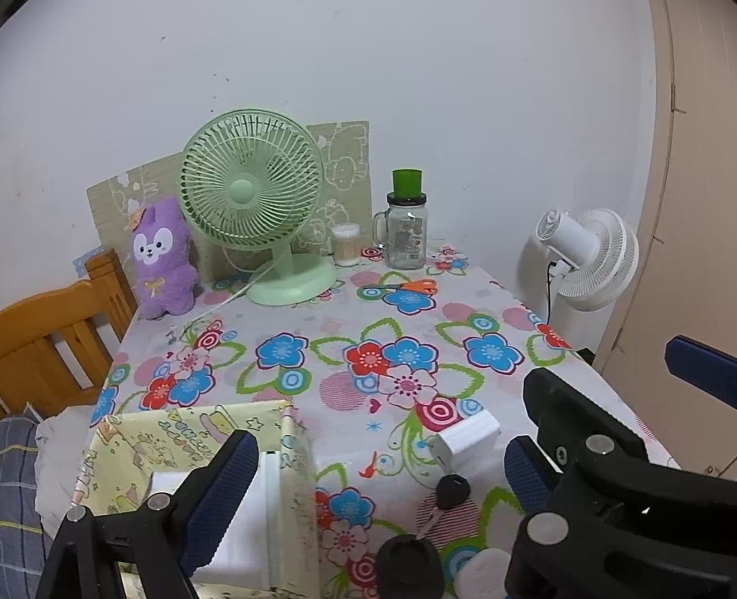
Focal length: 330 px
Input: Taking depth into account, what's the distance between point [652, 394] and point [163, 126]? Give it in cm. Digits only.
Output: 177.4
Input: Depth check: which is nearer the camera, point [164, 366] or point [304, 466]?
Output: point [304, 466]
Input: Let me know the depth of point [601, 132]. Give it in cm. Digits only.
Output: 73.3
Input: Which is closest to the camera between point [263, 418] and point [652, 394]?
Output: point [263, 418]
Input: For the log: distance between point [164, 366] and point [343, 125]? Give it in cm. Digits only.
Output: 53.8
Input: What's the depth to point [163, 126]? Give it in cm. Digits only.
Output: 47.6
